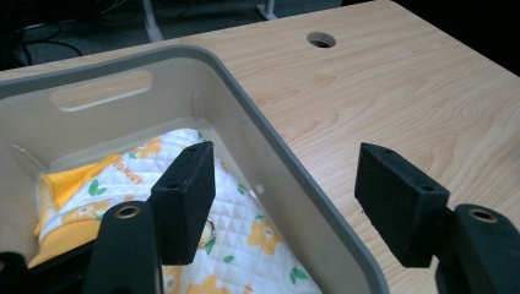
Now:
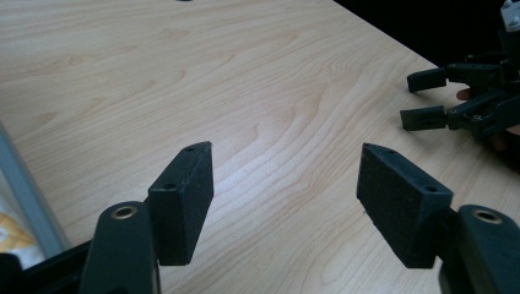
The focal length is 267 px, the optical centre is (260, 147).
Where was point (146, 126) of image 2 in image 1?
[318, 160]
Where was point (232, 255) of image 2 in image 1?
[396, 271]
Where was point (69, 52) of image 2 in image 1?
[255, 95]
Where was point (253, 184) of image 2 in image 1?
hidden
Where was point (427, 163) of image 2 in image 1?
out of view
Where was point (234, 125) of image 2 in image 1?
hidden
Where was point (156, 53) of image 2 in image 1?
[314, 97]
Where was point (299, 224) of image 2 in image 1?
hidden
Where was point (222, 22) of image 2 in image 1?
[360, 68]
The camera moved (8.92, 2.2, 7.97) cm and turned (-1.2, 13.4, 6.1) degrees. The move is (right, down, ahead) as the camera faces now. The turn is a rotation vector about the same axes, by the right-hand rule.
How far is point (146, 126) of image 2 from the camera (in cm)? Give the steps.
Same point in image 1: (318, 160)
Lens distortion: small
With the camera's turn undone = (318, 160) rotated by (1.2, -13.4, -6.1) degrees = (255, 151)
Shift in x = 255 - 146 = 109 px
Pixels from centre = 255 - 260 = -5 px
Depth = (focal length * move right - pixels from centre * move ahead) / shift = (267 * 8.92 - (-5) * 7.97) / 109 = (2381.64 - (-39.85)) / 109 = 2421.49 / 109 = 22.2 cm
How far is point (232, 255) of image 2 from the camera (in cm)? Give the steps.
Same point in image 1: (396, 271)
Lens distortion: small
With the camera's turn undone = (396, 271) rotated by (1.2, -13.4, -6.1) degrees = (334, 243)
Shift in x = 334 - 232 = 102 px
Pixels from centre = 334 - 260 = 74 px
Depth = (focal length * move right - pixels from centre * move ahead) / shift = (267 * 8.92 - 74 * 7.97) / 102 = (2381.64 - 589.78) / 102 = 1791.86 / 102 = 17.6 cm
